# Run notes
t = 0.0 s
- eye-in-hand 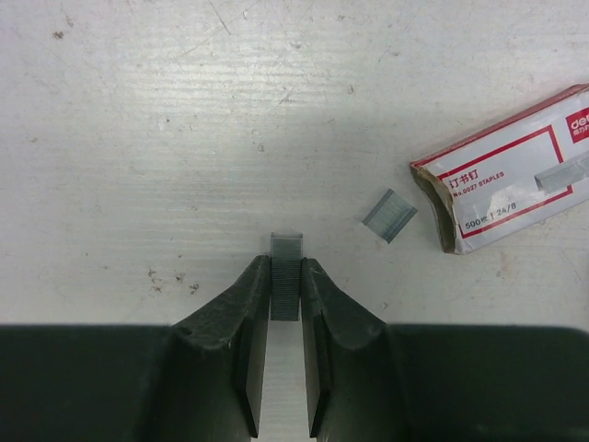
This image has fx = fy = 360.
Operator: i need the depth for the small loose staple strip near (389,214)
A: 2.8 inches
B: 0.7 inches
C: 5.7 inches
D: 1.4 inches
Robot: C
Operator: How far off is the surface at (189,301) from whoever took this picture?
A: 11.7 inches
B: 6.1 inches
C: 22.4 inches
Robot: B
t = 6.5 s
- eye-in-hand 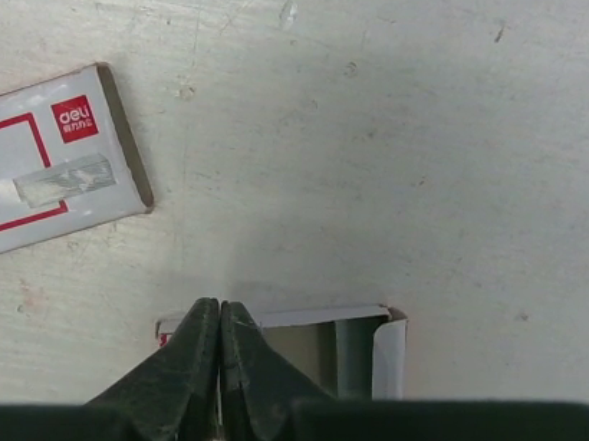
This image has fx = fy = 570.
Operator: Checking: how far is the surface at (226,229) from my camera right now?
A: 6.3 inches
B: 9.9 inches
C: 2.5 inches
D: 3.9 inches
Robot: A
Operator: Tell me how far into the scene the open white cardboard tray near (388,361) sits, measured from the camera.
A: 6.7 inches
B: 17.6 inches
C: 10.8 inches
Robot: A
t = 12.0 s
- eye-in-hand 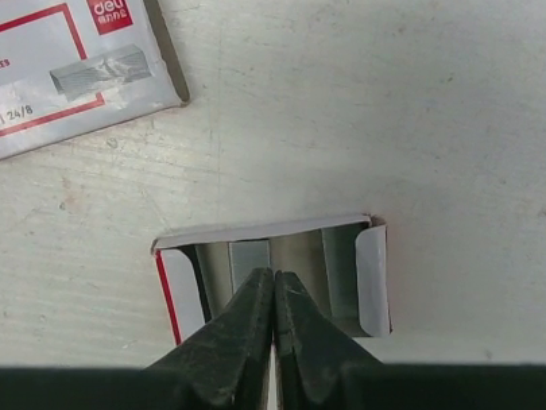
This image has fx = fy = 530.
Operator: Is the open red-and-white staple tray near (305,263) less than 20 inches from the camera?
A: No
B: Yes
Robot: B
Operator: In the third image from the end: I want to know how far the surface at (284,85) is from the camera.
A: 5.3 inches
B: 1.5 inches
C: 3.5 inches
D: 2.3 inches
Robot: A
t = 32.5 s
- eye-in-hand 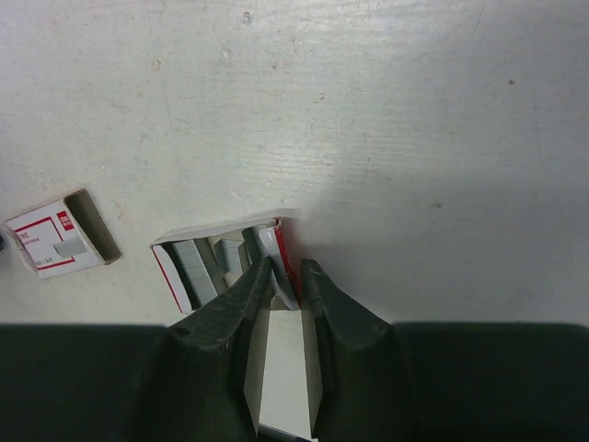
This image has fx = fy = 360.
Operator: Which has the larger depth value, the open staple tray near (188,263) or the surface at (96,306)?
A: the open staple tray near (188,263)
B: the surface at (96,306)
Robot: B
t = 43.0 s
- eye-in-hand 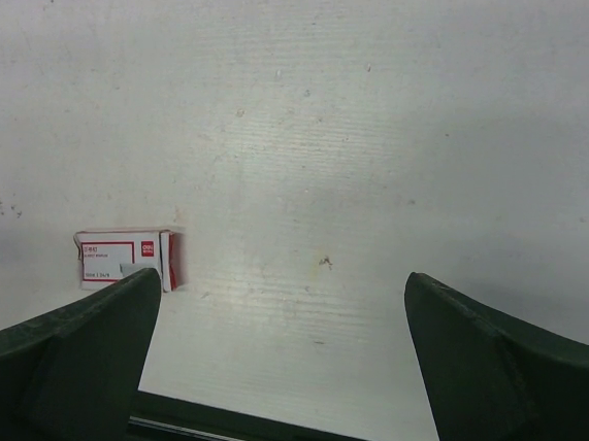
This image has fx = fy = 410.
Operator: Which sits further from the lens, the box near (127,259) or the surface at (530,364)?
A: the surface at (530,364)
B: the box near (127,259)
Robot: B
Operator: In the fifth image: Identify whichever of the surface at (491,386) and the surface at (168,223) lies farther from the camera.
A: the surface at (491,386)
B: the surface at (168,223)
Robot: B
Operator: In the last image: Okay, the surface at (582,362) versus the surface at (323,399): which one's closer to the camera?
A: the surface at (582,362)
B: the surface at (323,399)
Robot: A
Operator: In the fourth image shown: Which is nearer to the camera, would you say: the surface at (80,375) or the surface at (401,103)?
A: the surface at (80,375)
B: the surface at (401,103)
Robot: A
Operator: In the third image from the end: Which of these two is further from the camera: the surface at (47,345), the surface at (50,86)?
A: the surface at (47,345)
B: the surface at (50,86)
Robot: A
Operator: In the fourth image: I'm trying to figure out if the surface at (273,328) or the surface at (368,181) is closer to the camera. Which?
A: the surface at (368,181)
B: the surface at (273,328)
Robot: A
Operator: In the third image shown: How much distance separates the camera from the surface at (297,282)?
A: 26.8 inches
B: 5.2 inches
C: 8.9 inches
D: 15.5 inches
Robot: B
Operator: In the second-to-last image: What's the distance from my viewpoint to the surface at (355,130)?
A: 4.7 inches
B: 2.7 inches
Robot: A
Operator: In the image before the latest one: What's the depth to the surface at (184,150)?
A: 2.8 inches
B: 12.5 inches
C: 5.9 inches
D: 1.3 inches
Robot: C
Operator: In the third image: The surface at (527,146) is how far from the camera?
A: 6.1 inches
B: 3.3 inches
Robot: A
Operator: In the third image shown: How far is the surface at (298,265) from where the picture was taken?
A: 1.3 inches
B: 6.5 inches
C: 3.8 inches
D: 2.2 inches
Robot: B
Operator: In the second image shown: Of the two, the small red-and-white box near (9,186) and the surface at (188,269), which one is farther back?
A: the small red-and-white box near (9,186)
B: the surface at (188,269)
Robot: B
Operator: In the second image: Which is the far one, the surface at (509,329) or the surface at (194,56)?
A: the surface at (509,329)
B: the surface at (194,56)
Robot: A
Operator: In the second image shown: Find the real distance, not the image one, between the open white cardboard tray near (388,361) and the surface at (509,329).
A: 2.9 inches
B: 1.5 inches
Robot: B
